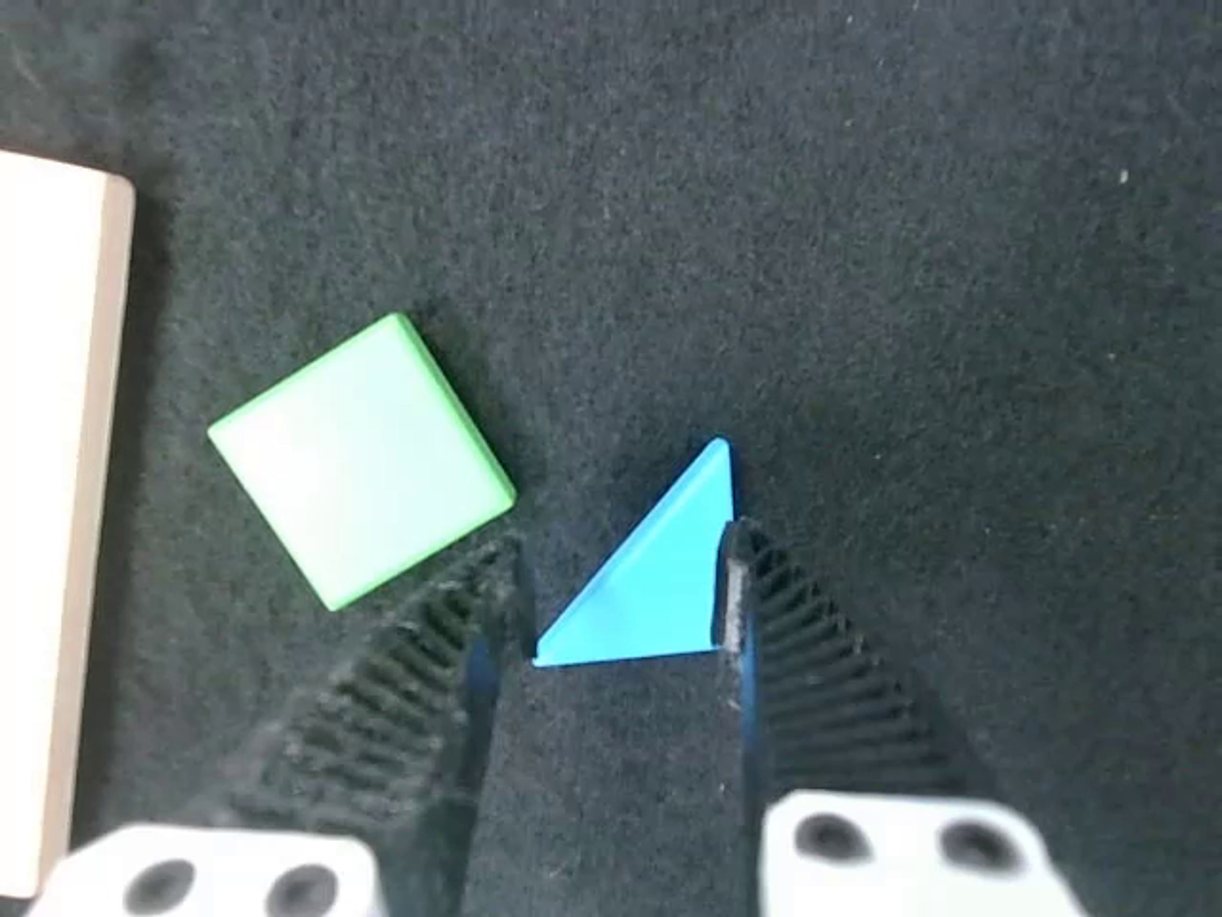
Operator: How wide does the green square measure? In cm, please. A rough figure will do. Number only.
Robot: 4
Operator: Give me the range from the camera to the green square. In cm, please. A rough figure will do. Number only.
Robot: 13
Operator: Between the green square seen at (x=367, y=467) and the blue triangle seen at (x=646, y=606), how far is it? In cm, please. A rough figure will do. Number only.
Robot: 5
